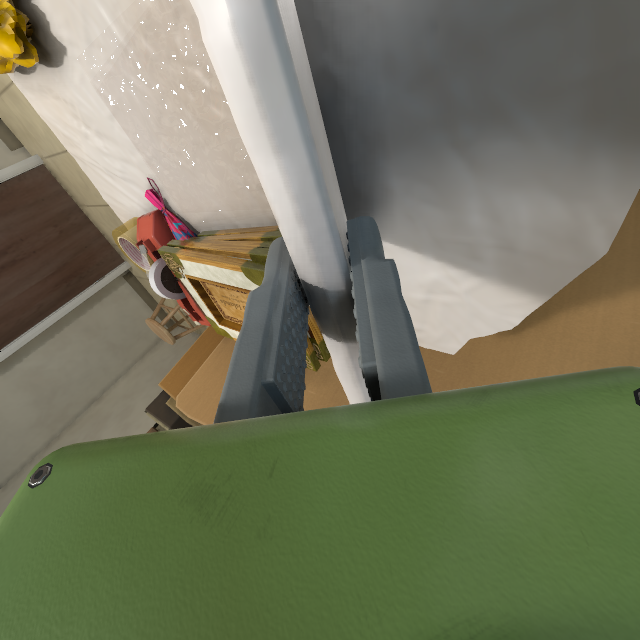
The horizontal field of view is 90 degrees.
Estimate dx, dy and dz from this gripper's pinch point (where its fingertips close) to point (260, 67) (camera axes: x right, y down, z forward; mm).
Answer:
(-15, -11, -78)

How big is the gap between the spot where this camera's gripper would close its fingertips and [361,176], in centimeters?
18.5

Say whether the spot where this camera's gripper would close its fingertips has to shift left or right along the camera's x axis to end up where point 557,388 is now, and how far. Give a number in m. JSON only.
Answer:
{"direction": "right", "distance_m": 0.029}

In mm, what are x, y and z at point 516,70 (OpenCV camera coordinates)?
(118, -150, 191)

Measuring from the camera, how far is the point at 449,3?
0.186 m

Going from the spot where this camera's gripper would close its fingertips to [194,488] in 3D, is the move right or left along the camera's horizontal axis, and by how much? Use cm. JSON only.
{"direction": "left", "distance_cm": 2.2}

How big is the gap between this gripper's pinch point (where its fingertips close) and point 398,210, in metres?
0.187

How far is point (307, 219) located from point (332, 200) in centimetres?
1.5

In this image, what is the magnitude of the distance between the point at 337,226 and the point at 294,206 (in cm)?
1.4

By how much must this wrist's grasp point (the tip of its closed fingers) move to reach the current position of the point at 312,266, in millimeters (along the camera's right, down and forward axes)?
(-5, 23, -45)

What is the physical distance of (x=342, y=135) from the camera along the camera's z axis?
277mm

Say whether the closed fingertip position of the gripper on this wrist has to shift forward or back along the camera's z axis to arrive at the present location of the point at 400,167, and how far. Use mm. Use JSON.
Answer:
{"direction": "forward", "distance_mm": 129}

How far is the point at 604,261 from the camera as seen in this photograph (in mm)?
477

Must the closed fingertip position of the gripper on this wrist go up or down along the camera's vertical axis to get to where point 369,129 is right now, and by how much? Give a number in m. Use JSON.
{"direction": "up", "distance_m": 0.118}

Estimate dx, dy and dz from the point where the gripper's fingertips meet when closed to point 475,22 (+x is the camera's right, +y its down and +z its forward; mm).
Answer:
(88, -135, 45)

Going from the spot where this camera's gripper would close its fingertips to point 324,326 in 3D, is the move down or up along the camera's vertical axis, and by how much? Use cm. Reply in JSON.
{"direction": "down", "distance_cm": 4.1}

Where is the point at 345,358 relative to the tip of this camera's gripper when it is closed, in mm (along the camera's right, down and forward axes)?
(7, 54, -15)

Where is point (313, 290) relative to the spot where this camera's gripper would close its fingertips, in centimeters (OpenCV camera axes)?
(-0.5, 2.9, -3.6)

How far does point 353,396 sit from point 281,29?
12.8 cm

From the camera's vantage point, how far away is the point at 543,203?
0.762ft
